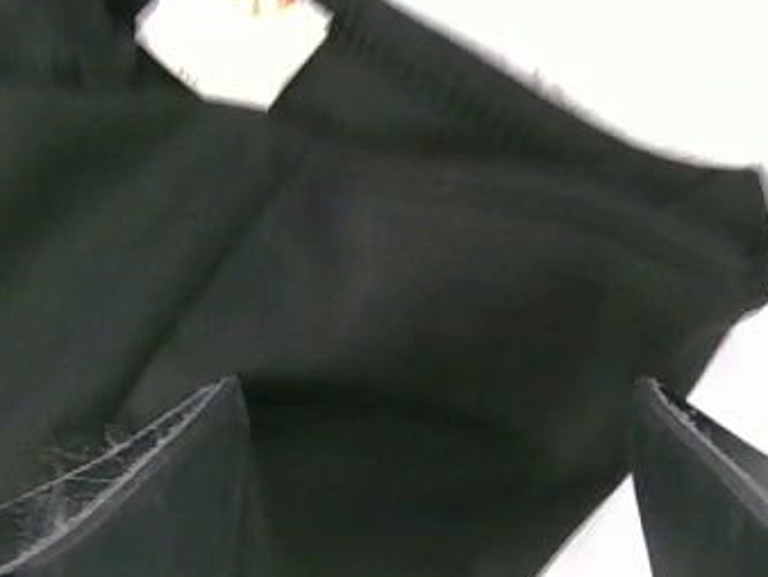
How far away along the pointing direction is the white label at (x=230, y=26) from the gripper fingertips? Answer: 7.1 centimetres
How far away along the pointing direction is the black cloth at (x=3, y=246) from the gripper fingertips? Answer: 3.8 centimetres
How far sideways must you move the gripper to be aligned with the white label at (x=230, y=26)? Answer: Left 4.0 centimetres
how far is the black cloth at (x=3, y=246) off the gripper centerline, left or right? Answer: Left 8.4 centimetres
